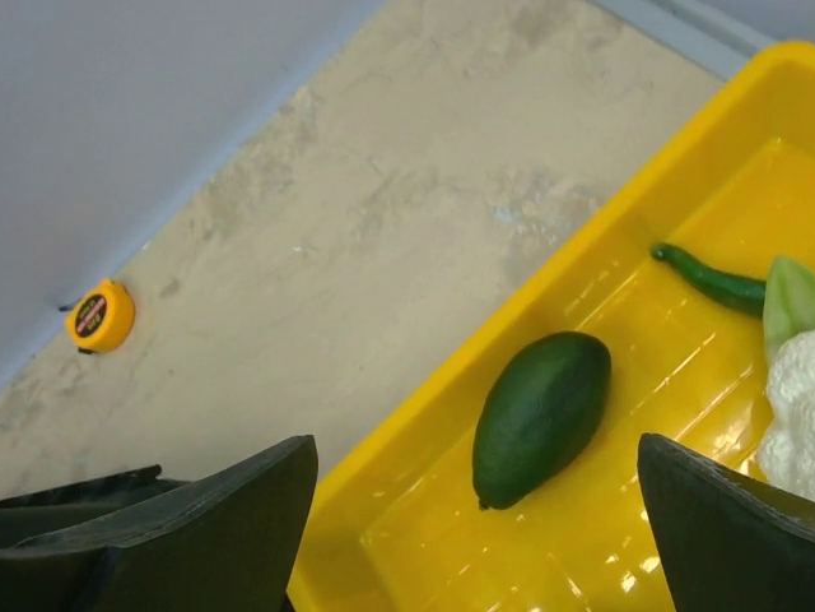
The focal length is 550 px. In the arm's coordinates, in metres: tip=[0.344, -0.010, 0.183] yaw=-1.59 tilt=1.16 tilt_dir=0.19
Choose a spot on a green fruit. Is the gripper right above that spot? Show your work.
Green fruit: pixel (540, 420)
Where the gripper would land: (609, 490)
Offset right in the image: about -0.019 m
Offset up in the image: about 0.030 m
Image right, in the arm's axes = (cos(yaw), sin(yaw)) = (cos(-1.59), sin(-1.59)) = (-0.019, -1.000)
Image up, in the arm's axes = (-sin(yaw), cos(yaw)) = (1.000, -0.019)
Move = offset right * image right + offset up * image up = -0.019 * (-0.019, -1.000) + 0.030 * (1.000, -0.019) = (0.030, 0.018) m
Goal = tip + move = (0.344, -0.010) + (0.030, 0.018) = (0.374, 0.008) m
Distance to move = sqrt(0.030^2 + 0.018^2) = 0.035 m
Lined up (within 0.02 m)? 0.035 >= 0.02, so no
